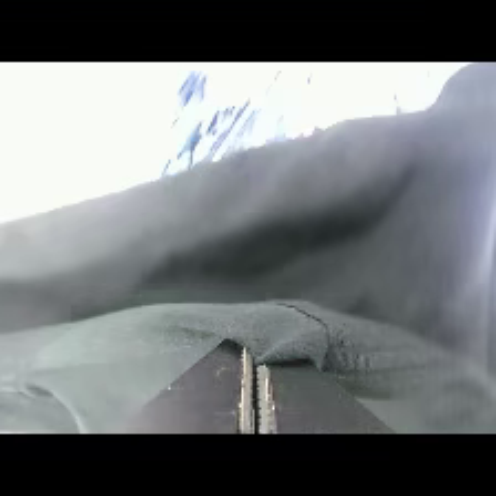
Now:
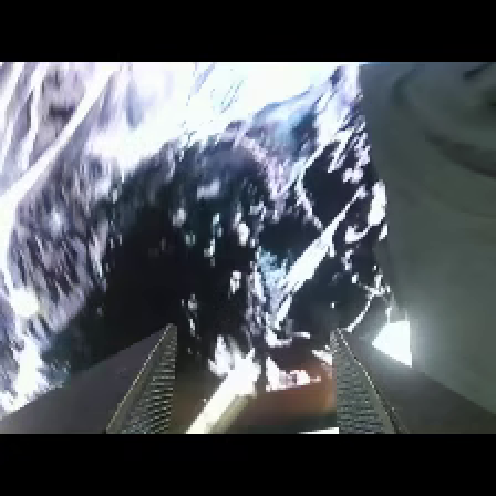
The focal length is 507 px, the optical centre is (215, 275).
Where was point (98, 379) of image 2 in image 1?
on the gripper
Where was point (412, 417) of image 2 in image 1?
on the gripper
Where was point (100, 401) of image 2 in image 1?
on the gripper
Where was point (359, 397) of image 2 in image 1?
on the gripper
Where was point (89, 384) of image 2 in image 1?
on the gripper
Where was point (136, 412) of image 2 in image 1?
on the gripper
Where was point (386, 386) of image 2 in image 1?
on the gripper
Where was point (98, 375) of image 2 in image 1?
on the gripper
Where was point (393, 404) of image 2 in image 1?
on the gripper
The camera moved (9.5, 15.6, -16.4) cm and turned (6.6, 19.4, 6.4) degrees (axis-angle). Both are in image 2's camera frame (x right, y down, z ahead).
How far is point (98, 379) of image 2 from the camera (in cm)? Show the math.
In image 1: it moves with the camera, so can't triangulate
Depth: about 12.9 cm
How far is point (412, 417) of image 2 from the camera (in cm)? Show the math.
In image 1: it moves with the camera, so can't triangulate
Depth: about 11.8 cm
